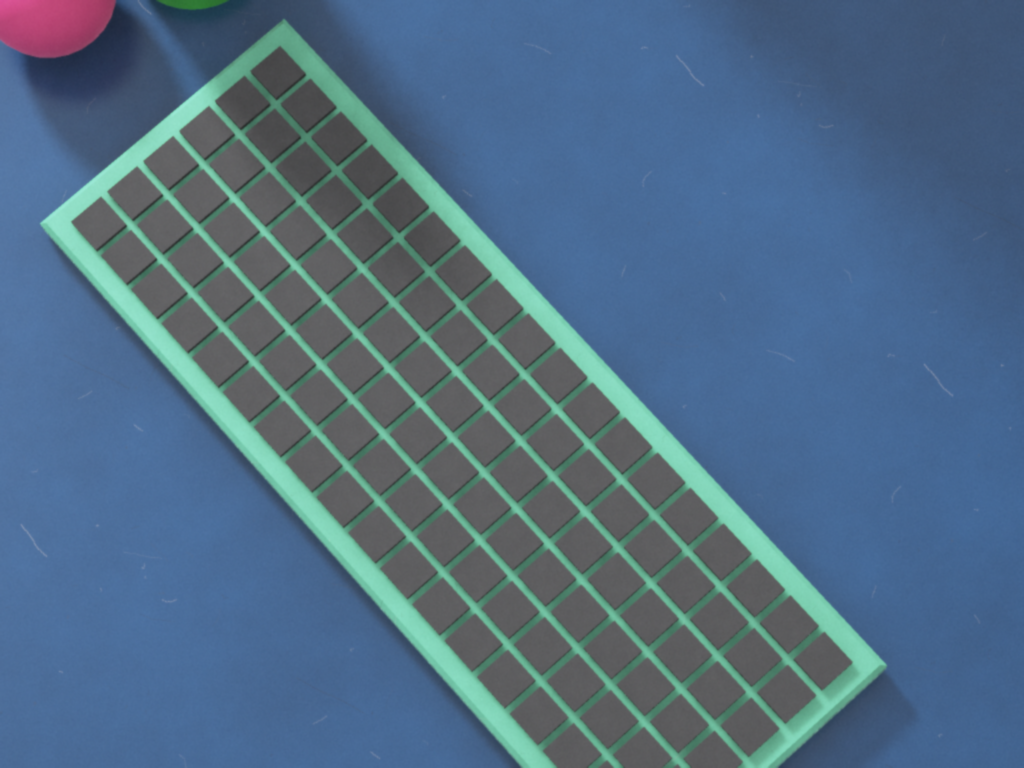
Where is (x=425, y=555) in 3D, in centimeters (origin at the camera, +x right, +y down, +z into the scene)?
(-3.4, 6.7, 115.9)

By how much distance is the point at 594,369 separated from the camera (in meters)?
1.174

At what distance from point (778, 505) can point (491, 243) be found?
0.155 meters

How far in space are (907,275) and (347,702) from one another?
0.280m

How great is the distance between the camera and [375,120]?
47.40 inches

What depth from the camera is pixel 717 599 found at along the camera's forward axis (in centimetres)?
114.7

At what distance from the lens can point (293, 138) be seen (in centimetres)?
119.9

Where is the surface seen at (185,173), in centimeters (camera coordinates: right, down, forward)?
(-13.1, -8.5, 119.8)

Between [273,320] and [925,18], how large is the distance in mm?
294

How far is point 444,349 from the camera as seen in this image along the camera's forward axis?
3.857 ft

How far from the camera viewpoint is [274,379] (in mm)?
1179

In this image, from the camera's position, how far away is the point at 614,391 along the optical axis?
117.1cm

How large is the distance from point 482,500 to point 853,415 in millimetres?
152

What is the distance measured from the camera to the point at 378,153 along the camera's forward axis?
3.925ft

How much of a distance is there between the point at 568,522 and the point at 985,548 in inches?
6.44

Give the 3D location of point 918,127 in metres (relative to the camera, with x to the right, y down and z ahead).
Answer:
(0.165, -0.104, 1.207)

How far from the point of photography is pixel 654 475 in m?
1.160

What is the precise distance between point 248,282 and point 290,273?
0.058 ft
